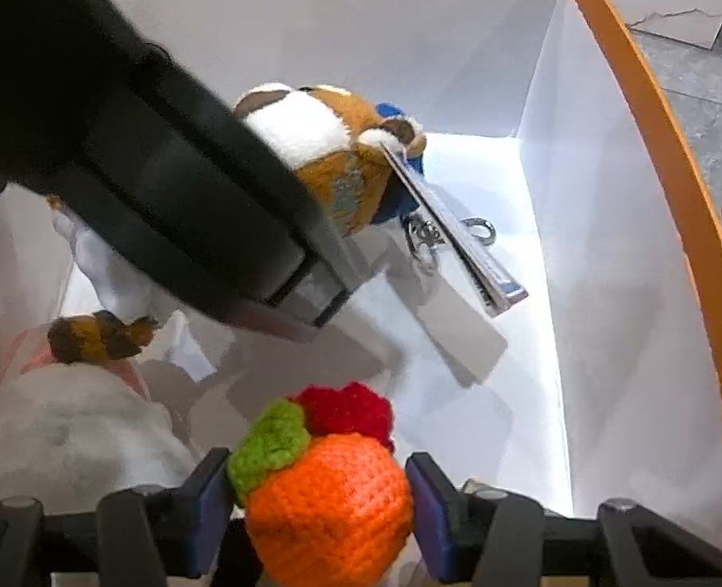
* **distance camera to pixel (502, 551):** 7.8 centimeters.
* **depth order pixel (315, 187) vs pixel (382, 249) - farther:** Pixel (382, 249).
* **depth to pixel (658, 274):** 14.9 centimeters.
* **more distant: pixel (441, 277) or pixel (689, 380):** Pixel (441, 277).
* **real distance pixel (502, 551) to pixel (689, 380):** 8.2 centimeters.
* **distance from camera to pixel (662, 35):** 108.5 centimeters.
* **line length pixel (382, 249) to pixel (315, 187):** 8.6 centimeters.
